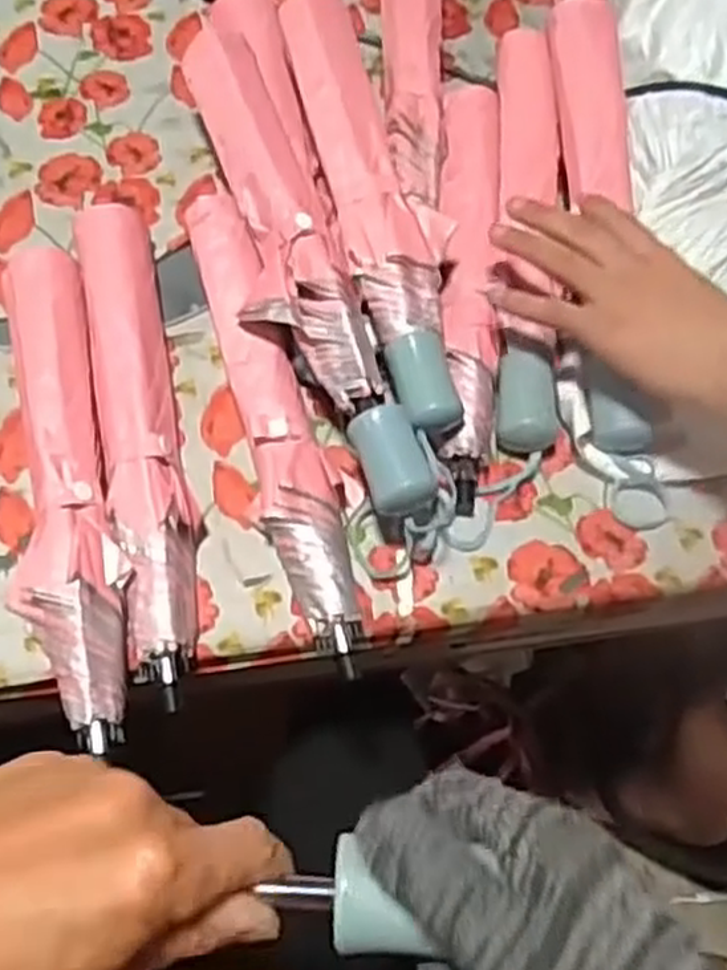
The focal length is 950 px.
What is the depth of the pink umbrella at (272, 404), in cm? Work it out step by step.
Edge pixels: (226, 193), (345, 669)
Actual span: about 30.6 cm
Span in the image = sqrt((345 - 226)^2 + (669 - 193)^2) = 491 px
Depth = focal length * actual span / span in the image = 950 * 30.6 / 491 = 59.2 cm
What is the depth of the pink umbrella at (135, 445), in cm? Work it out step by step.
Edge pixels: (100, 205), (180, 677)
Actual span: about 29.6 cm
Span in the image = sqrt((180 - 100)^2 + (677 - 205)^2) = 479 px
Depth = focal length * actual span / span in the image = 950 * 29.6 / 479 = 58.7 cm
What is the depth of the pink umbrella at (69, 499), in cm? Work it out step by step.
Edge pixels: (63, 249), (72, 730)
Actual span: about 28.8 cm
Span in the image = sqrt((72 - 63)^2 + (730 - 249)^2) = 481 px
Depth = focal length * actual span / span in the image = 950 * 28.8 / 481 = 56.9 cm
